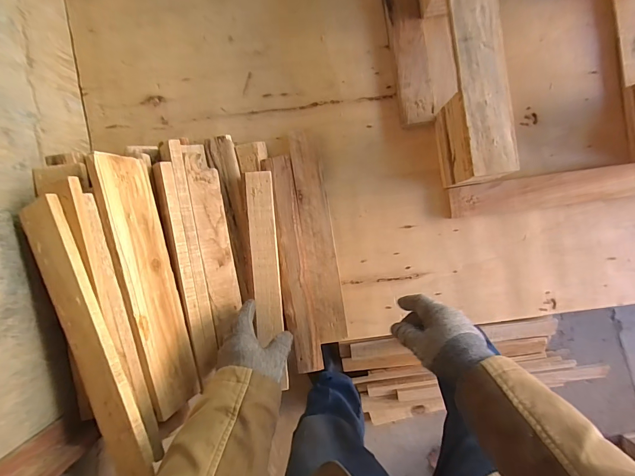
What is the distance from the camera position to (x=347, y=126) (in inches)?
22.46

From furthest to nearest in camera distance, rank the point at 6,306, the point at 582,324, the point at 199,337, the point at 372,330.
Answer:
the point at 582,324
the point at 372,330
the point at 199,337
the point at 6,306

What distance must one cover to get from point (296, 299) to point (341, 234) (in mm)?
131

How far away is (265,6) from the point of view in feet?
1.878

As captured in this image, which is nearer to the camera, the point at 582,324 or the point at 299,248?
the point at 299,248

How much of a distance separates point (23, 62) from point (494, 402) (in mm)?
745

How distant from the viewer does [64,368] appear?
47.0 centimetres

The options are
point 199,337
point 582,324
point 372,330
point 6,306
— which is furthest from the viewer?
point 582,324

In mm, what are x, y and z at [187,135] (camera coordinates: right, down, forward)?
(-221, -173, 580)

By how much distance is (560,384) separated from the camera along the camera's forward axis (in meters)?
1.119

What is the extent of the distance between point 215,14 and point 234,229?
1.200 ft

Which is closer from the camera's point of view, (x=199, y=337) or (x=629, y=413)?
(x=199, y=337)

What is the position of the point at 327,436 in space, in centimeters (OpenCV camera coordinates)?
(2.1, 41.8, 71.8)

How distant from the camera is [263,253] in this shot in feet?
1.800

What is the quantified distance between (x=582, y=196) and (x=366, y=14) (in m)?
0.459

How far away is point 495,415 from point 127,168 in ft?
1.751

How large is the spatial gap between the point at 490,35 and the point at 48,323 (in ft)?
2.276

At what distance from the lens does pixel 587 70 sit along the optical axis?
1.796ft

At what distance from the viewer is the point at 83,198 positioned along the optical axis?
1.382 ft

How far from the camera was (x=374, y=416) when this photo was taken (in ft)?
3.877

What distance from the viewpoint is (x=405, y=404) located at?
1.164m

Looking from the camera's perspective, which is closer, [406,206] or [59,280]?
[59,280]

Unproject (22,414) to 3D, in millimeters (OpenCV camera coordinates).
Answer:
(-353, 211, 409)
